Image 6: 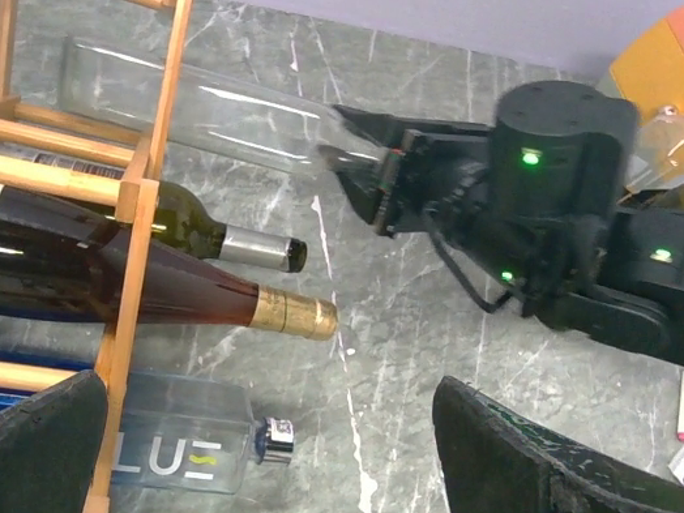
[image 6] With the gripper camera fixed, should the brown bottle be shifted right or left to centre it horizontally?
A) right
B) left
A

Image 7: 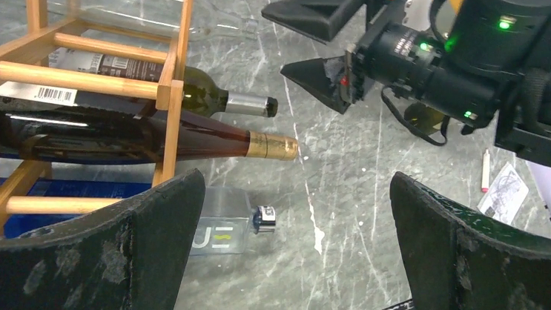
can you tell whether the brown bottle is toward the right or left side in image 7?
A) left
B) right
A

